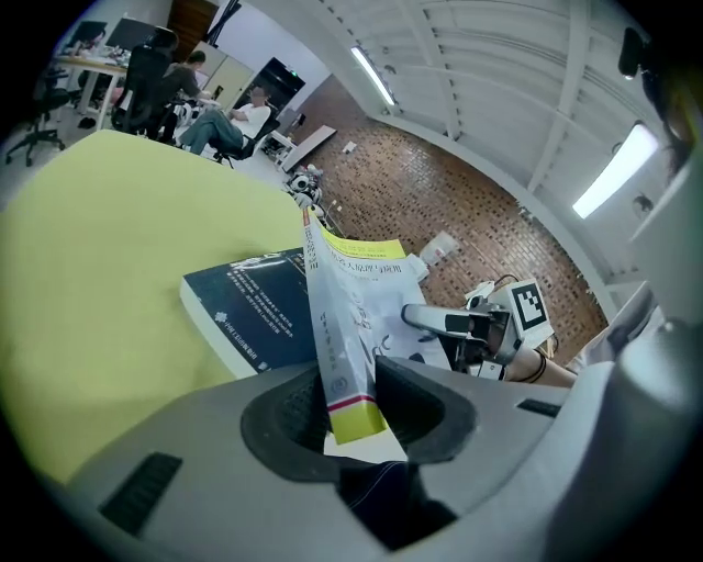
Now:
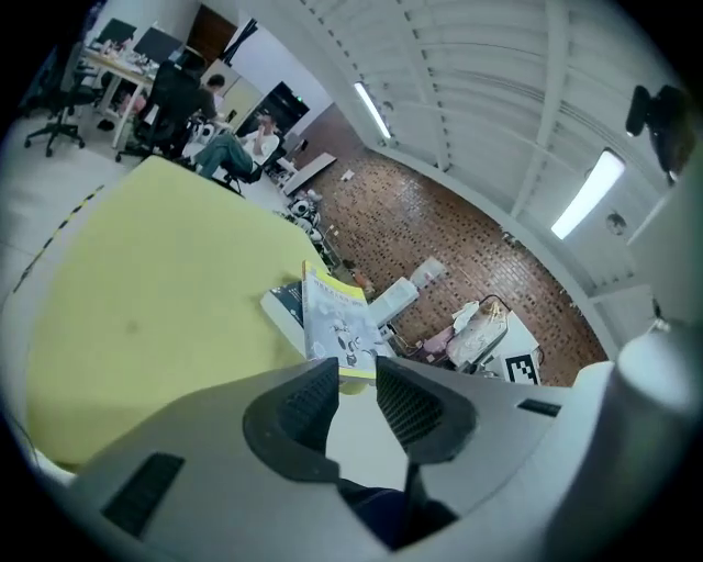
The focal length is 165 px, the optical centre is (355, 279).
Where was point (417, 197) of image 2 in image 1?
[426, 167]
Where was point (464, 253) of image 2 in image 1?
[477, 228]
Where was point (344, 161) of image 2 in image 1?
[345, 133]
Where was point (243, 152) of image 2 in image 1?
[231, 126]
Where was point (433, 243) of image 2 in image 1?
[444, 216]
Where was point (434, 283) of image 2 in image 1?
[445, 260]
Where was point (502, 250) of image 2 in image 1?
[519, 227]
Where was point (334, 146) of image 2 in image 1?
[333, 118]
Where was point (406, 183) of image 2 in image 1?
[414, 153]
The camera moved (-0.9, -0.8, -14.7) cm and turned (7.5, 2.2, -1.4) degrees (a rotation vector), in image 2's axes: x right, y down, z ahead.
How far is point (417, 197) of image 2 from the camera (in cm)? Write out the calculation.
Match in image 1: (426, 167)
Lens distortion: too large to triangulate
Depth by eye ≈ 274.9 cm
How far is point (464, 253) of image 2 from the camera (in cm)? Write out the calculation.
Match in image 1: (477, 228)
Lens distortion: too large to triangulate
Depth by eye ≈ 218.5 cm
